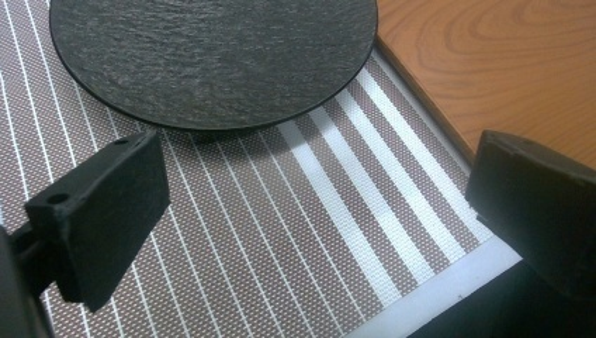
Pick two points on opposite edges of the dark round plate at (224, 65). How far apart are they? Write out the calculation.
Real size ≈ 16.9 cm
Edges: (65, 65), (361, 65)
Size in the image = 361 - 65 = 296 px
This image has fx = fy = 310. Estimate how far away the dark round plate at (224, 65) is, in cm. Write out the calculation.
Depth = focal length · real size / size in the image = 310 · 16.9 / 296 = 17.7 cm
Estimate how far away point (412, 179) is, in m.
0.185
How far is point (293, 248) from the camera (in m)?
0.161
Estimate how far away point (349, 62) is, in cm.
18.7
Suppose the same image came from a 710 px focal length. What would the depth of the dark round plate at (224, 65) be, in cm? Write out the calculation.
Depth = focal length · real size / size in the image = 710 · 16.9 / 296 = 40.5 cm
